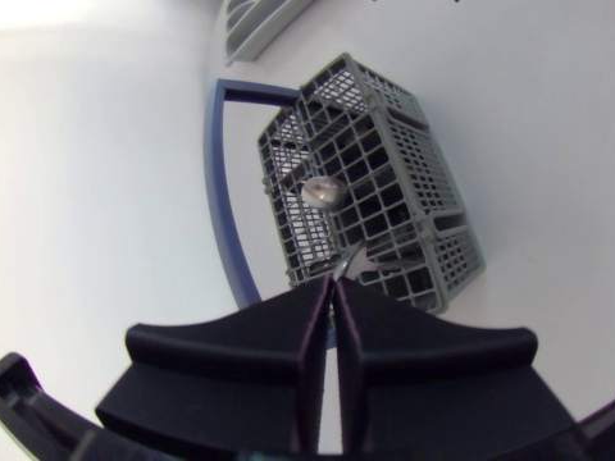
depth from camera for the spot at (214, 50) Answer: Approximately 0.694 metres.
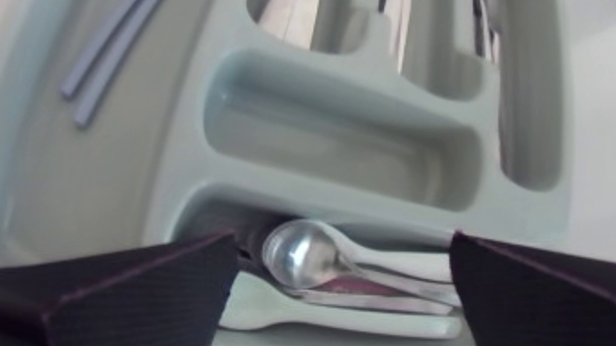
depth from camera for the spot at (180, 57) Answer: Approximately 0.184 metres.
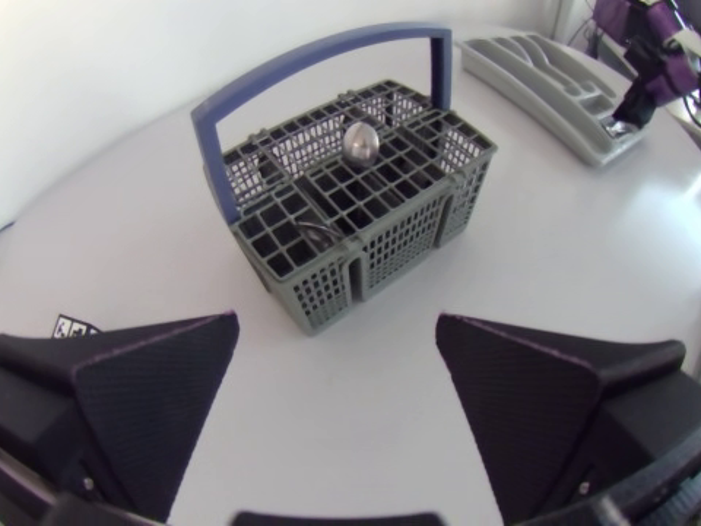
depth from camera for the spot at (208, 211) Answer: Approximately 0.417 metres.
